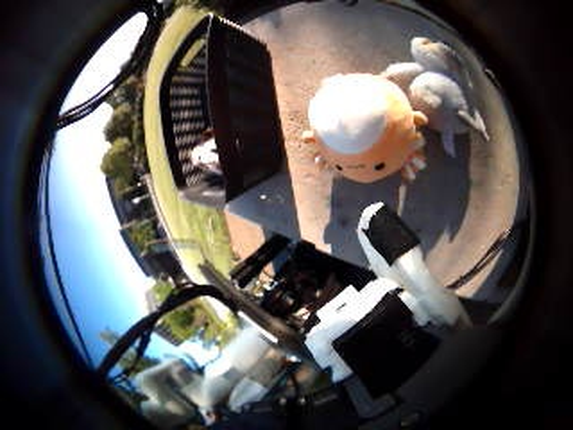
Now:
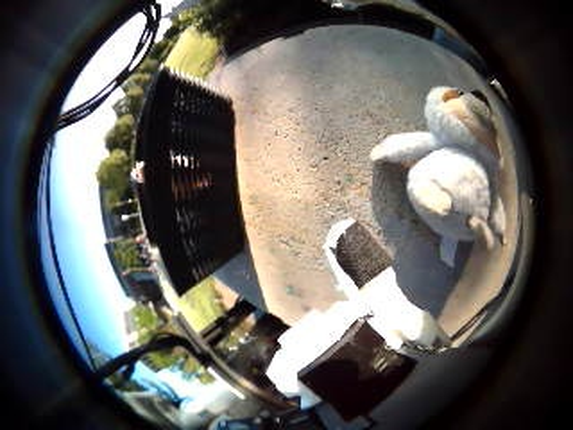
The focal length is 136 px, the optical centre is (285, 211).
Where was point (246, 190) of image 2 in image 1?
[285, 109]
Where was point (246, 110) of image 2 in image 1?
[281, 48]
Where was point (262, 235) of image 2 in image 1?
[301, 147]
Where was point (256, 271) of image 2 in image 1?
[293, 188]
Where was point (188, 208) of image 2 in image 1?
[241, 112]
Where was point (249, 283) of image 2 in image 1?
[283, 208]
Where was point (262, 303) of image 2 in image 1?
[296, 227]
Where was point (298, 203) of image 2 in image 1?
hidden
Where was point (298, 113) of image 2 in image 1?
[331, 49]
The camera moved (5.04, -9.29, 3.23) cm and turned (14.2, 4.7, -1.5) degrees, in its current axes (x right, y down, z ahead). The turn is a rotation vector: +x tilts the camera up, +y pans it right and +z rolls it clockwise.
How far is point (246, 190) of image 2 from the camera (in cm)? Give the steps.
Same point in image 1: (285, 109)
Lens distortion: too large to triangulate
Estimated depth ≈ 21.4 cm
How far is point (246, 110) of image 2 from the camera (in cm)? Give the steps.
Same point in image 1: (281, 48)
Lens distortion: too large to triangulate
Estimated depth ≈ 18.7 cm
